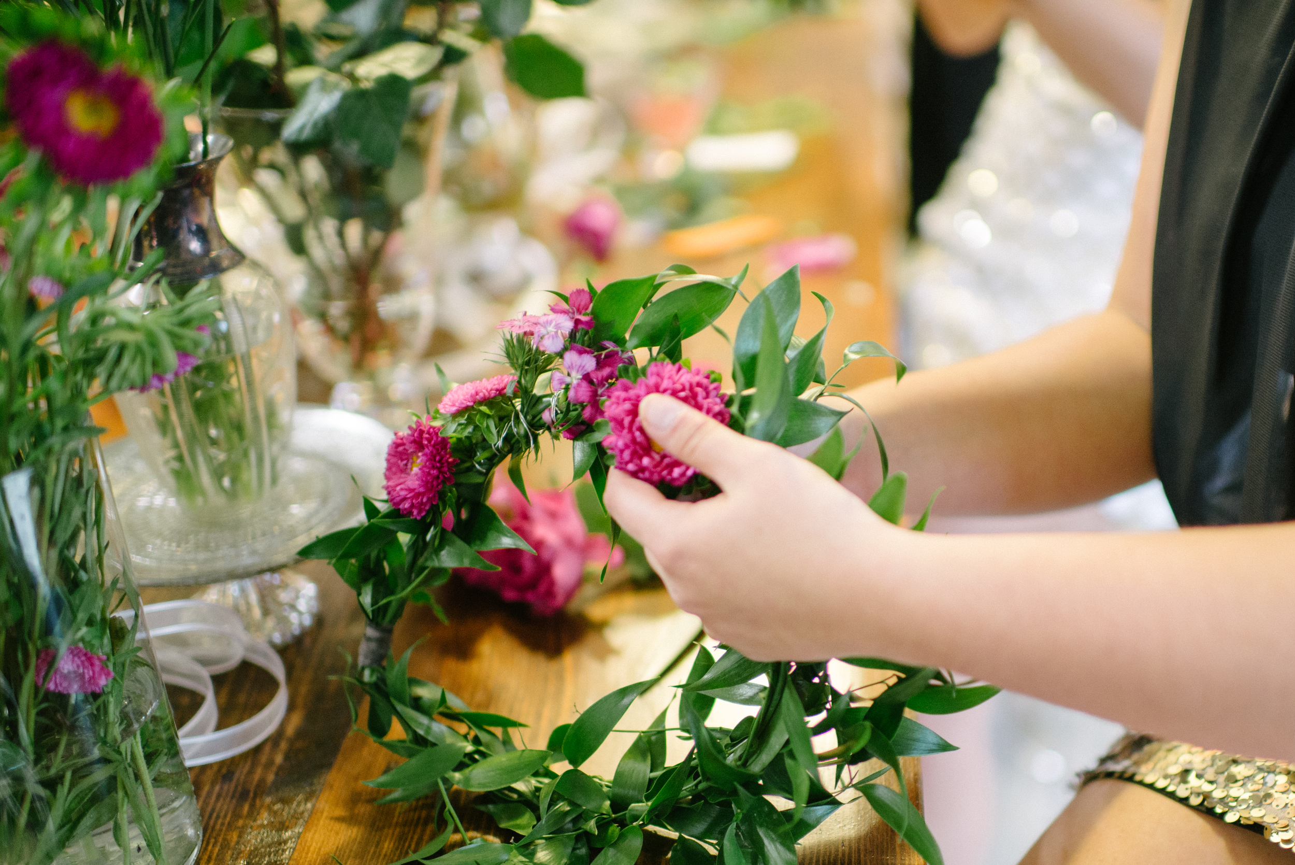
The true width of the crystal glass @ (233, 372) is 10.6 centimeters.
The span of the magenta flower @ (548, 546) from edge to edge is 7.9 centimeters.
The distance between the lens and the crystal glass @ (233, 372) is 73.3 centimeters.
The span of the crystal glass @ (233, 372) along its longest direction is 21.3 centimeters.
